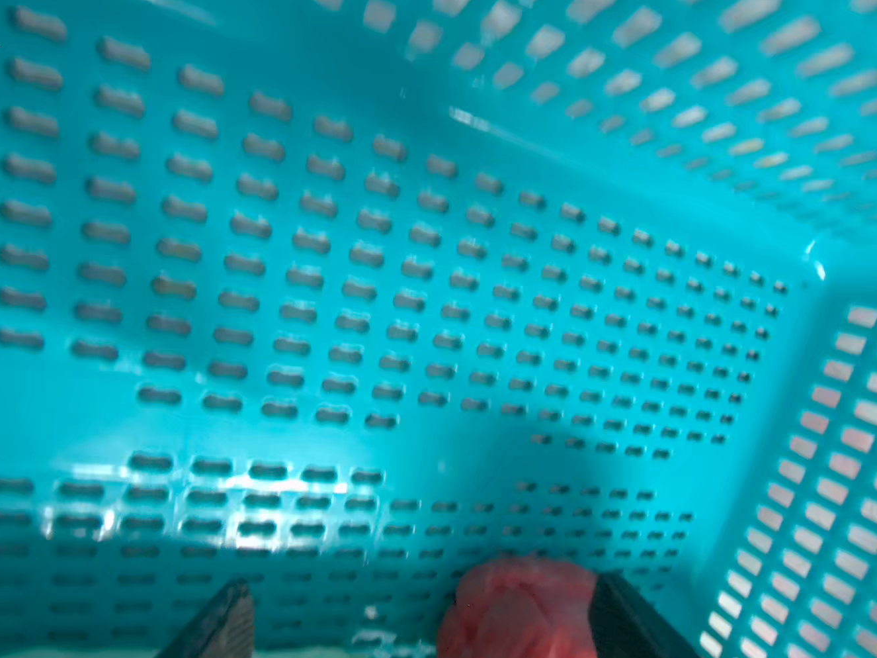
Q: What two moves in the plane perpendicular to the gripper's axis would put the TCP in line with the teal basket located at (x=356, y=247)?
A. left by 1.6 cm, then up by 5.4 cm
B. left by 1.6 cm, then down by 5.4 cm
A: A.
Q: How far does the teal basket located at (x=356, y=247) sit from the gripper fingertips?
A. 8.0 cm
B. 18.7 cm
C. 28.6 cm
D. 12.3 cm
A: A.
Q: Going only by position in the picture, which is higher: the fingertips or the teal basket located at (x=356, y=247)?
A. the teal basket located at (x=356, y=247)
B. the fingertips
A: A.
